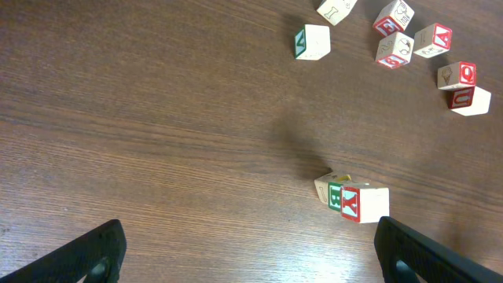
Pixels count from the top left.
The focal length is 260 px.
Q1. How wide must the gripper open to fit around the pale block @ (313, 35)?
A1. 1.6 inches.

